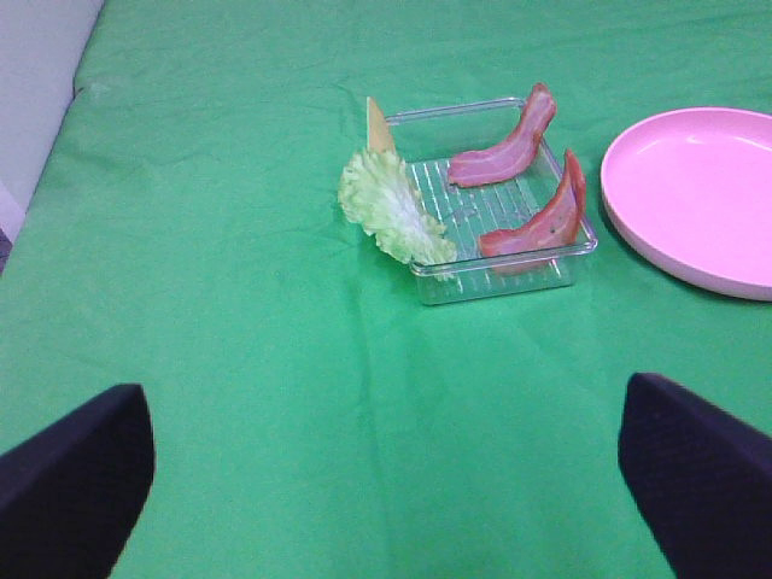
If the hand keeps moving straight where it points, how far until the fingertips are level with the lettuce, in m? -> Around 0.324 metres to go.
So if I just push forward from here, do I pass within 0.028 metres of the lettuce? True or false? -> false
